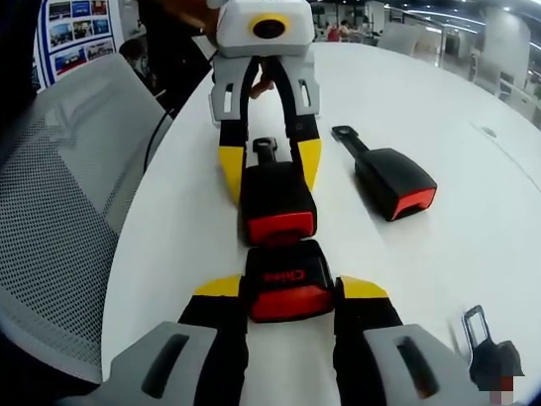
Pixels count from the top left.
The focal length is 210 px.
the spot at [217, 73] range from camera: 15.2 cm
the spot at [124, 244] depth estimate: 17.4 cm
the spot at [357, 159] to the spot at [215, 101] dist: 14.2 cm
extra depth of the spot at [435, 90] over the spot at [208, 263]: 23.1 cm
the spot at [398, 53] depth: 88.0 cm
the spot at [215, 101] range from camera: 16.0 cm
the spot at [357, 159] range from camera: 18.8 cm
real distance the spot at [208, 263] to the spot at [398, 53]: 148.5 cm
